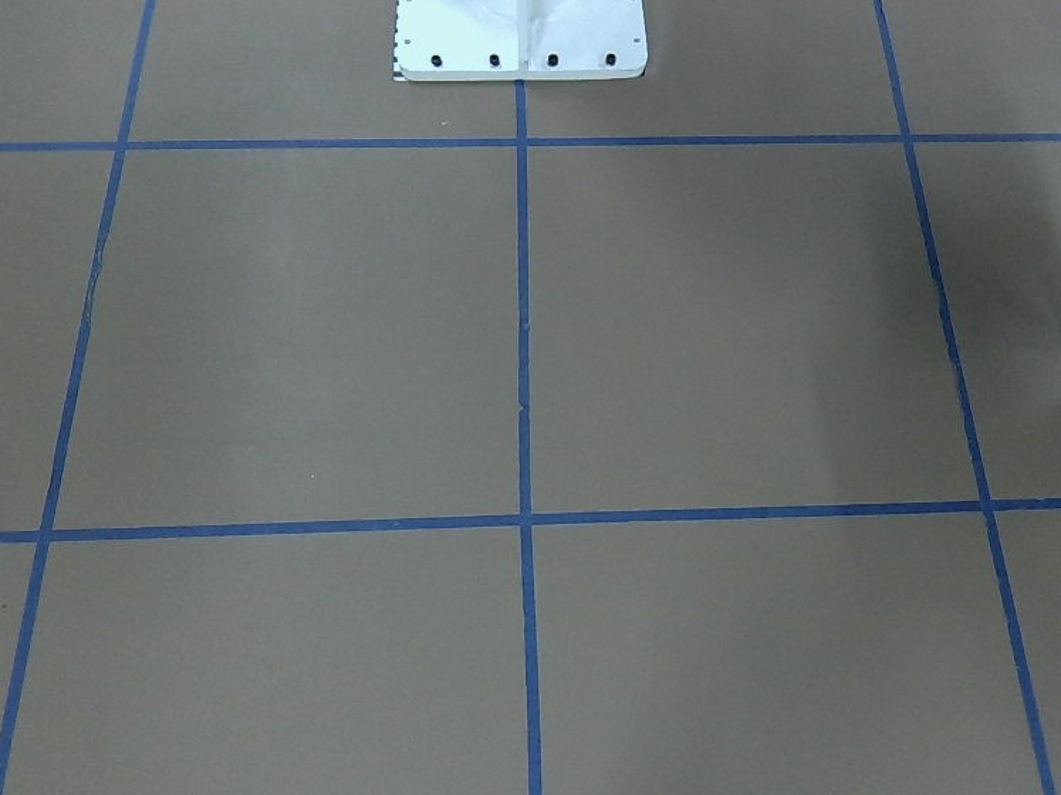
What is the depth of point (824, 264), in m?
0.960
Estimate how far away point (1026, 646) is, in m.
0.809
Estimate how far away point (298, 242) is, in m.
0.933
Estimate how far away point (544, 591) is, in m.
0.810
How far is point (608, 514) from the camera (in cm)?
84.1
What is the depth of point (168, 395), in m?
0.868
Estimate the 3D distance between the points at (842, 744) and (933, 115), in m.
0.651
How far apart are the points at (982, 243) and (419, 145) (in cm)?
57.0
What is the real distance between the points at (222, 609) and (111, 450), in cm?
17.9
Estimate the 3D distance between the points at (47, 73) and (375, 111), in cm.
33.8
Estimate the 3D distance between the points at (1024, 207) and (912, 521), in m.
0.373
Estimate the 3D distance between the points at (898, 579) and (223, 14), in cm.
89.7
